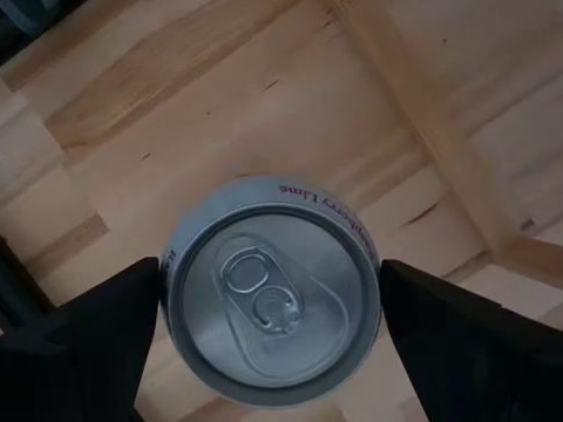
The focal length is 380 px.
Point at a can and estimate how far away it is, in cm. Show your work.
Pixel: (270, 263)
Edges: (164, 294), (376, 288)
Span in pixels = √((376 − 164)² + (294 − 288)²) = 212 px
Real span ≈ 5.5 cm
Depth = focal length × real span ÷ span in pixels = 380 × 5.5 ÷ 212 = 9.9 cm
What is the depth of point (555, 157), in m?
0.20
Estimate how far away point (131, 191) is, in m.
0.21
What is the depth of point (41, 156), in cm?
20.4
